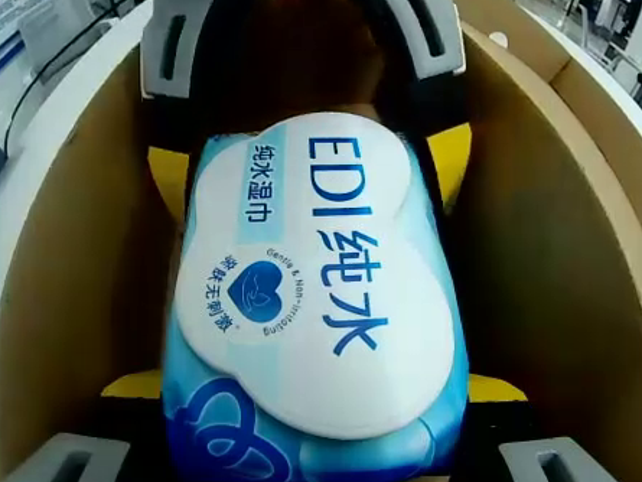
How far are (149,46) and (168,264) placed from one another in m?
0.10

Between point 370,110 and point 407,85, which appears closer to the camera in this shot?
point 407,85

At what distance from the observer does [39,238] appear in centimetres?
5.7

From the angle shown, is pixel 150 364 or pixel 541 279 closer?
pixel 541 279

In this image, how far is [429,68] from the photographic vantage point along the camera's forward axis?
9.5 centimetres

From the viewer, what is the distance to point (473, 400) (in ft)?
0.25

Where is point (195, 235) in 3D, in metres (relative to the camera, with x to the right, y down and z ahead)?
(-0.038, -0.002, 0.087)

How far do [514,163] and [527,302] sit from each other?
5.0cm

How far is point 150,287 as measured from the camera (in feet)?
0.40

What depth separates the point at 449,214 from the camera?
13.8cm

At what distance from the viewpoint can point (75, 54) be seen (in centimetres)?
112.4

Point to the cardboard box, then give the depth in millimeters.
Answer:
(51, 322), 57 millimeters

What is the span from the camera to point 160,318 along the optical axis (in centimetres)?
12.6

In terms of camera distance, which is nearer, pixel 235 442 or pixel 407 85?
pixel 235 442

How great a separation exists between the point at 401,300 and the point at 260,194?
2.09 inches

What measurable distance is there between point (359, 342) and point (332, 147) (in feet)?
0.22

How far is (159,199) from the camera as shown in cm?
13.4

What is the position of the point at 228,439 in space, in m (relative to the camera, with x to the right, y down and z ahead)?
(-0.022, 0.050, 0.062)
